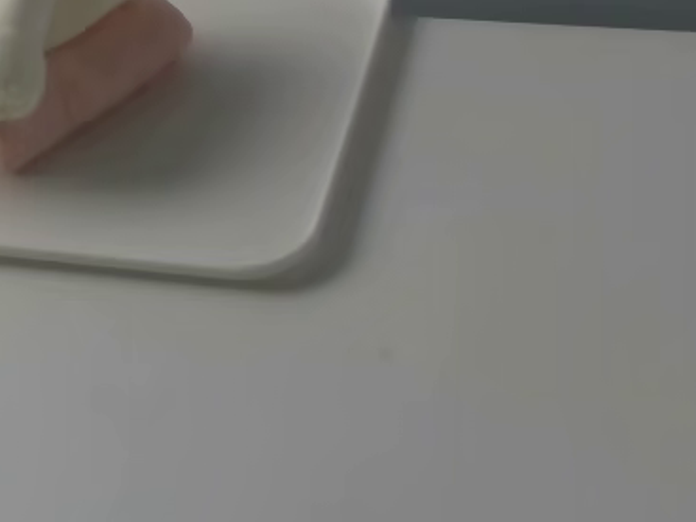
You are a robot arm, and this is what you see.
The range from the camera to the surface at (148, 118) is 551 mm.
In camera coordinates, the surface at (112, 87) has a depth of 533 mm.
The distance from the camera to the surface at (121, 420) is 419 mm.
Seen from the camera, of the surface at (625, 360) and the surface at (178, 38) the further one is the surface at (178, 38).
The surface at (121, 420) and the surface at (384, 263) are 122 mm apart.
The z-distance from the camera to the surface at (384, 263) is 468 mm.
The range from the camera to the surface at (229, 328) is 448 mm.
